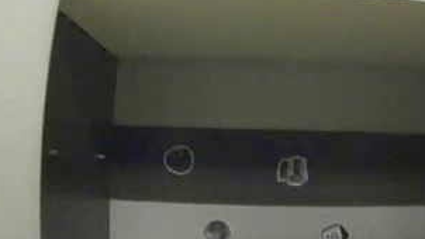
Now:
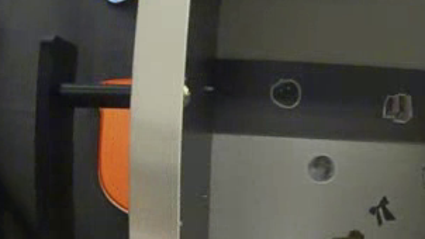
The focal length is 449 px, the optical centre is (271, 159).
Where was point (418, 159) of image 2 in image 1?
[318, 221]
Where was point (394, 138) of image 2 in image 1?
[292, 201]
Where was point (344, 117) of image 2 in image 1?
[238, 181]
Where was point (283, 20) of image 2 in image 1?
[175, 85]
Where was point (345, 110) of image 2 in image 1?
[237, 174]
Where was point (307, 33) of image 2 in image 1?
[198, 97]
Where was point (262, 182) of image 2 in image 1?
out of view
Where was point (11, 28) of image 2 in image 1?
out of view
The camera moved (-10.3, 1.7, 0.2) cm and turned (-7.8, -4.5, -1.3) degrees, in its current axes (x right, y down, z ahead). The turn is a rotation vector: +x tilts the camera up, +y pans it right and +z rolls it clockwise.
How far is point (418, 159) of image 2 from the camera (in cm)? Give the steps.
Same point in image 1: (318, 221)
Lens distortion: too large to triangulate
Depth by eye ≈ 64.6 cm
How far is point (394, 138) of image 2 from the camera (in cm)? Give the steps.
Same point in image 1: (292, 201)
Lens distortion: too large to triangulate
Depth by eye ≈ 64.1 cm
